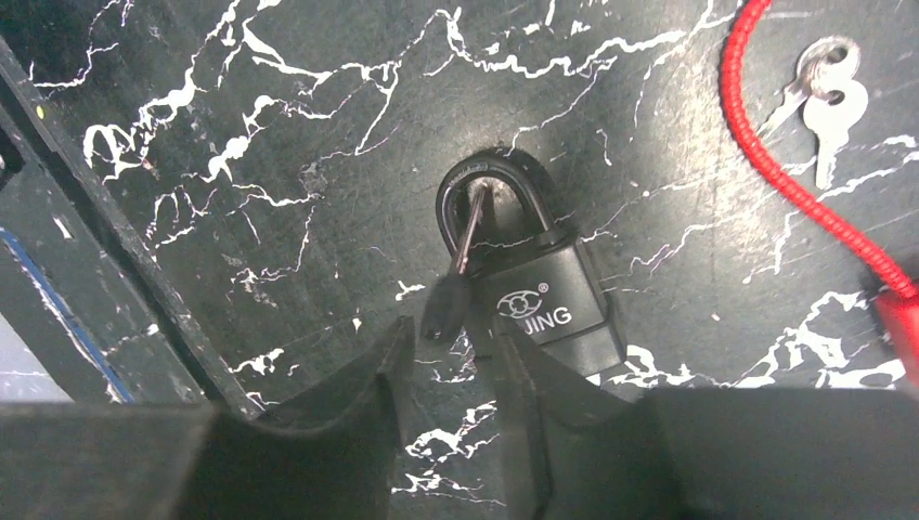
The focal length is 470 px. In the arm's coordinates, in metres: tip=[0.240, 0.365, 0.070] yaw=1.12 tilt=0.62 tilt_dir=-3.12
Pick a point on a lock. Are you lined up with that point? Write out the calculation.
Lock: at (534, 282)
Where the gripper would land if it went straight down: (470, 301)
Error right in the picture ≈ 0.022 m
Error up in the picture ≈ 0.007 m
Picture right, in the arm's axes = (cos(yaw), sin(yaw)) = (cos(1.12), sin(1.12)) = (0.436, 0.900)
Picture up, in the arm's axes = (-sin(yaw), cos(yaw)) = (-0.900, 0.436)
Move = error right × picture right + error up × picture up = 0.022 × (0.436, 0.900) + 0.007 × (-0.900, 0.436) = (0.003, 0.023) m
New position = tip + move = (0.240, 0.365) + (0.003, 0.023) = (0.243, 0.388) m
Length of the move = √(0.003² + 0.023²) = 0.023 m
Lined up (within 0.02 m)? 0.023 ≥ 0.02, so no
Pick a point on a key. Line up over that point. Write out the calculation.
Key: at (833, 113)
Where the gripper would land if it went straight down: (470, 301)
Error right in the picture ≈ 0.106 m
Error up in the picture ≈ 0.065 m
Picture right, in the arm's axes = (cos(yaw), sin(yaw)) = (cos(1.12), sin(1.12)) = (0.436, 0.900)
Picture up, in the arm's axes = (-sin(yaw), cos(yaw)) = (-0.900, 0.436)
Move = error right × picture right + error up × picture up = 0.106 × (0.436, 0.900) + 0.065 × (-0.900, 0.436) = (-0.012, 0.124) m
New position = tip + move = (0.240, 0.365) + (-0.012, 0.124) = (0.228, 0.489) m
Length of the move = √((-0.012)² + 0.124²) = 0.125 m
Lined up already (within 0.02 m)? 0.125 ≥ 0.02, so no
